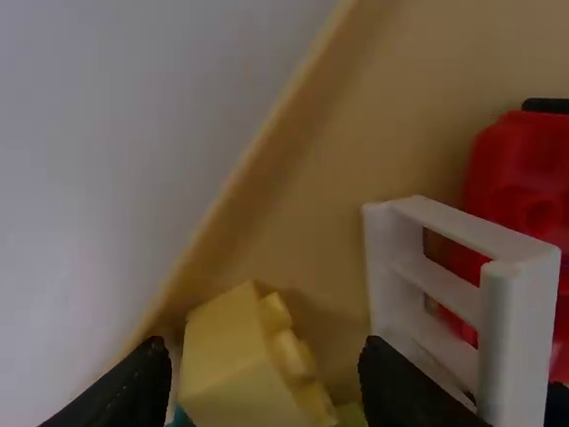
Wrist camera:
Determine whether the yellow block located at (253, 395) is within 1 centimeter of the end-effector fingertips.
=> no
